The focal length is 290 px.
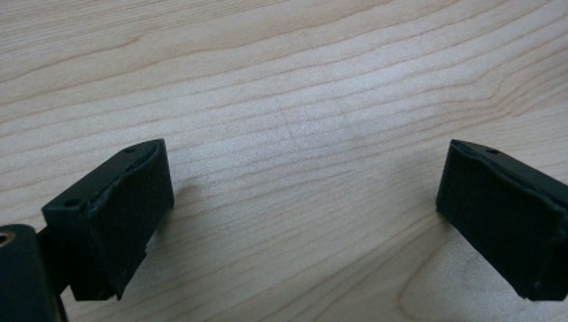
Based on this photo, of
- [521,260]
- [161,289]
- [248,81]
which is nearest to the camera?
[521,260]

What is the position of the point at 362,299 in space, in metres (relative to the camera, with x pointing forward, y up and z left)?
(0.087, -0.041, -0.023)

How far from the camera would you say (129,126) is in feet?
0.355

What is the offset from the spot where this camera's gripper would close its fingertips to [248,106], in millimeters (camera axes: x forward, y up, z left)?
(0, 23, 24)

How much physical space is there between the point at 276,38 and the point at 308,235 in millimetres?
84

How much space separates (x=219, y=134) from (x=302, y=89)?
37mm

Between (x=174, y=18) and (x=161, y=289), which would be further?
(x=174, y=18)

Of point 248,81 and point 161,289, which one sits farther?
point 248,81

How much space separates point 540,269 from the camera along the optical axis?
0.197 feet

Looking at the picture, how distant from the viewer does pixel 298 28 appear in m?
0.128

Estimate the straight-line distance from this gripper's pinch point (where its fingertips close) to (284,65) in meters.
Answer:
0.044

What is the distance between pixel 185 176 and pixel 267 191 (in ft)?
0.095

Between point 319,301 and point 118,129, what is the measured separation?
0.303ft

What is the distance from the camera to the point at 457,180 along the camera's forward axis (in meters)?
0.081

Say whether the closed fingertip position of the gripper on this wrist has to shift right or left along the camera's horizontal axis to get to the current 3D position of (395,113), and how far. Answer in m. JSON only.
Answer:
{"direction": "right", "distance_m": 0.033}

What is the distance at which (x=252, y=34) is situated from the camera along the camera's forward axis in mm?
126

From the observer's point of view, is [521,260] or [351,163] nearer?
[521,260]

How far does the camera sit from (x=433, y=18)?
0.132 m

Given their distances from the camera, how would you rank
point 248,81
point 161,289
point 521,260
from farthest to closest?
point 248,81, point 161,289, point 521,260

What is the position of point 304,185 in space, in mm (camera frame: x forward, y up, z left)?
(100, -8, -7)

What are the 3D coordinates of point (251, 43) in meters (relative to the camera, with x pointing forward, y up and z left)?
(0.124, 0.050, 0.014)

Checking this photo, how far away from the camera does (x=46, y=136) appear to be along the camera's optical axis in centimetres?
10.6

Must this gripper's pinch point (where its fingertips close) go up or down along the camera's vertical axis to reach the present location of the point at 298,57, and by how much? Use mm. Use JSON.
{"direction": "up", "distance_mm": 46}

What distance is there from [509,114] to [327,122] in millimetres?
72

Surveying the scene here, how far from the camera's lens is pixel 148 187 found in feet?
0.240

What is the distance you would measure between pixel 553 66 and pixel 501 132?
4.4 cm

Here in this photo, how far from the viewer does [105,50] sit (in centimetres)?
12.2
